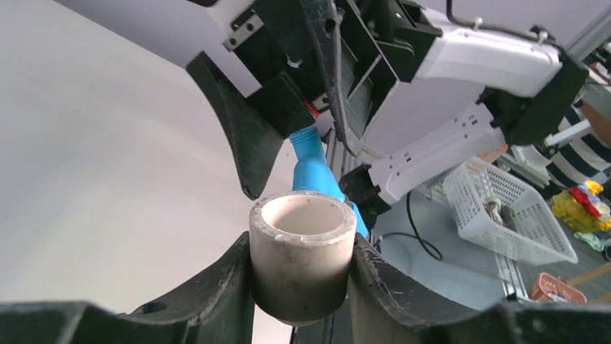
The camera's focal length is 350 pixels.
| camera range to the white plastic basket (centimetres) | 85 |
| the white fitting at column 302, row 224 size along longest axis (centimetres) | 4 |
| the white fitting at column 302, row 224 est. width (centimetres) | 3 |
